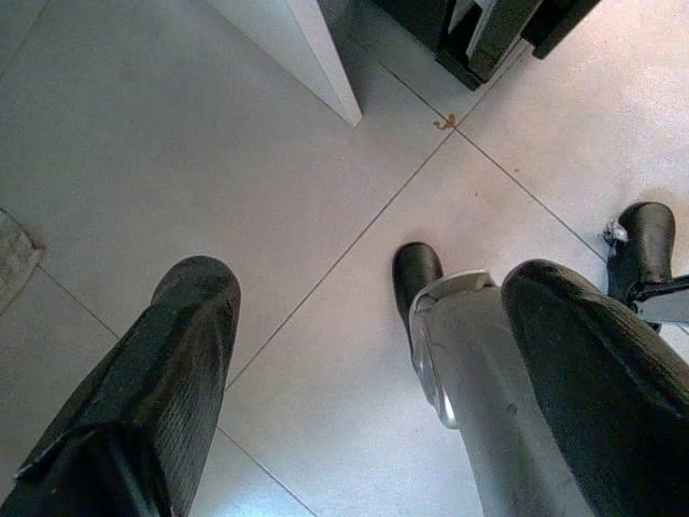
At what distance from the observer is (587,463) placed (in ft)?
0.244

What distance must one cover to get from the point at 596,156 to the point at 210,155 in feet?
1.715

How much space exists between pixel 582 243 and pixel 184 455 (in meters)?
0.611

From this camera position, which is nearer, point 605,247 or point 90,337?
point 605,247

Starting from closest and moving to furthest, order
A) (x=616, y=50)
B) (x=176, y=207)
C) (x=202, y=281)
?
(x=202, y=281)
(x=616, y=50)
(x=176, y=207)

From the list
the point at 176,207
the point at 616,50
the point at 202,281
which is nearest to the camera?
the point at 202,281

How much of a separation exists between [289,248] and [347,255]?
8.4 cm

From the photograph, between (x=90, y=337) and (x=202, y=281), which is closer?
(x=202, y=281)

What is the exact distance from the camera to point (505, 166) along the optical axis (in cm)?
57.7

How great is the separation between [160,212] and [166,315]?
0.630 m

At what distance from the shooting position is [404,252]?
60.0cm

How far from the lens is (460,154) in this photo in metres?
0.583

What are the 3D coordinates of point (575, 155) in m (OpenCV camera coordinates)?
(0.294, -0.134, 0.564)

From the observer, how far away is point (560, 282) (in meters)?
0.086

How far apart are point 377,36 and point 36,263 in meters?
0.627

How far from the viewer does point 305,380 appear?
2.098 feet

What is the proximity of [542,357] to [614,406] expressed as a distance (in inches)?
0.92

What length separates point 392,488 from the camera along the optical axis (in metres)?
0.637

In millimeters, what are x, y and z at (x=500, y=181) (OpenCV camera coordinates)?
(201, -102, 580)

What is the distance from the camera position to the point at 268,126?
0.610m

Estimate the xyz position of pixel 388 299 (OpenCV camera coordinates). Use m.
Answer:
(0.055, 0.058, 0.615)

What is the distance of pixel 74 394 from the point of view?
61 millimetres

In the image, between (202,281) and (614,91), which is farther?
(614,91)
